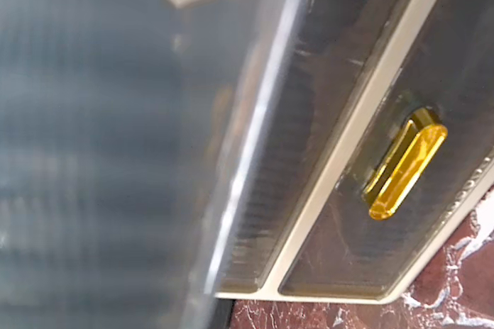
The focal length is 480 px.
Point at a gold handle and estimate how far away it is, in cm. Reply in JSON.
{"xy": [421, 135], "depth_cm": 18.3}
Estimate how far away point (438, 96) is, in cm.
18.4
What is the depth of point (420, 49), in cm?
16.9
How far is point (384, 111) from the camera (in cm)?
18.4
